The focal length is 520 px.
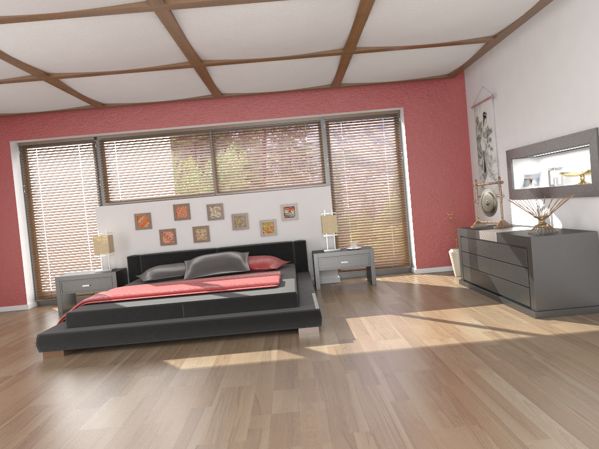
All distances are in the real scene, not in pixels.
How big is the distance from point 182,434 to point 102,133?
16.3ft

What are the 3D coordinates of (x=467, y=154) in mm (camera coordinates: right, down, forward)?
(2113, -886, 6519)

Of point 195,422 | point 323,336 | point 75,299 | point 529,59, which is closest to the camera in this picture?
point 195,422

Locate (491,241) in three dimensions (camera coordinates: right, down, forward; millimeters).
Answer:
(1726, 150, 4673)

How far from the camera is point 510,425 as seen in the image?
2.16 meters

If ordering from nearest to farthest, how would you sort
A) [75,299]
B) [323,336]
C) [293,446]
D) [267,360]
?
[293,446], [267,360], [323,336], [75,299]

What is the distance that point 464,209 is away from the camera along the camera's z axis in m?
6.54

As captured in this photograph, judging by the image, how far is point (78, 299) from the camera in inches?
264

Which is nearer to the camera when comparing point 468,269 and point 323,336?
point 323,336

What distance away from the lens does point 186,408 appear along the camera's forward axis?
2.67 m

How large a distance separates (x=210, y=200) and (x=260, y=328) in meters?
2.76

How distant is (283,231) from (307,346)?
2.88 meters

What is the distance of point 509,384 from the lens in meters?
2.61

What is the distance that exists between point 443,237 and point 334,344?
3.38 m

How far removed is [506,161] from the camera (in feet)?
18.0

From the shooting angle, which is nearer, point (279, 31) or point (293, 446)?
point (293, 446)

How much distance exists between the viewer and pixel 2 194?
6437 mm

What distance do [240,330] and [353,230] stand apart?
10.2ft

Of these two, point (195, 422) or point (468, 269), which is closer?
point (195, 422)

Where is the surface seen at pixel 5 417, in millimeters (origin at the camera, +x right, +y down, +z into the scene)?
(-1578, 1035, 2786)

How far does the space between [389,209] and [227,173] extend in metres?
2.15

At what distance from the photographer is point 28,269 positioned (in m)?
6.59

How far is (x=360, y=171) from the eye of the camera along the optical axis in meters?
6.67
